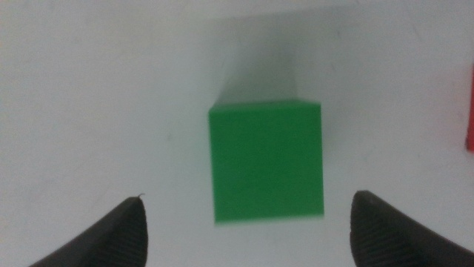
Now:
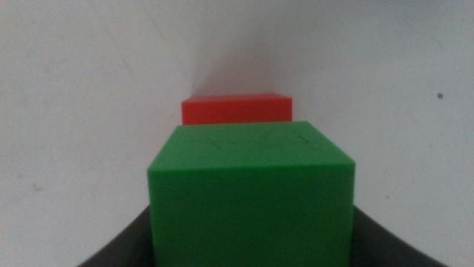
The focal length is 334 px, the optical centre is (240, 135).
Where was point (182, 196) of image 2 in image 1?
moved
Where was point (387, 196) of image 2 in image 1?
out of view
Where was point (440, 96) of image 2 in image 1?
out of view
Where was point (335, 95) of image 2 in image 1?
out of view
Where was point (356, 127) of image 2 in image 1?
out of view
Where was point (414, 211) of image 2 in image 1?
out of view
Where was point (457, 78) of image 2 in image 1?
out of view
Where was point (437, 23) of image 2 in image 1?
out of view
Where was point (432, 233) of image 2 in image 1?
out of view
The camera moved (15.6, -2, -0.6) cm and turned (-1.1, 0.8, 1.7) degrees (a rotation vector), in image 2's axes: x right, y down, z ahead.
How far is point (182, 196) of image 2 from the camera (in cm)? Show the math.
Same point in image 1: it moved, so can't triangulate
Estimated depth ≈ 9.4 cm
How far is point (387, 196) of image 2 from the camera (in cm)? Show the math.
Same point in image 1: out of view, so can't triangulate
Estimated depth ≈ 21.0 cm
